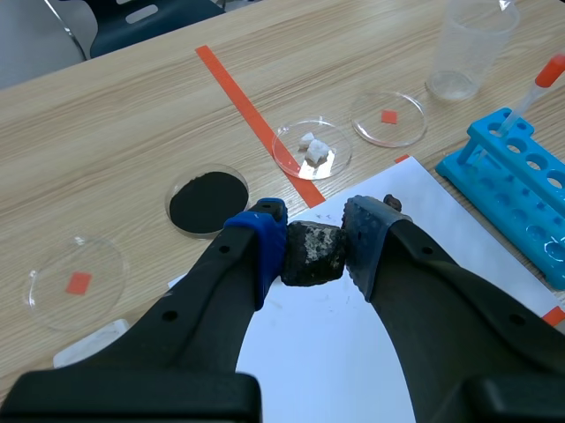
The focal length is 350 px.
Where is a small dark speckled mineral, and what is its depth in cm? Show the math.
Position in the image: (314, 259)
Edge pixels: (310, 286), (319, 224)
Span in the image = √((319 − 310)² + (286 − 224)²) = 63 px
True span ≈ 2.4 cm
Depth = focal length × true span ÷ span in the image = 350 × 2.4 ÷ 63 = 13.3 cm
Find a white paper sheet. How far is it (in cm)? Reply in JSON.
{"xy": [319, 352], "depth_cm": 28.7}
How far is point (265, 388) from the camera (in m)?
0.27
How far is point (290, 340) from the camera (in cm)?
29.2
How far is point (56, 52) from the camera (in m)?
0.93
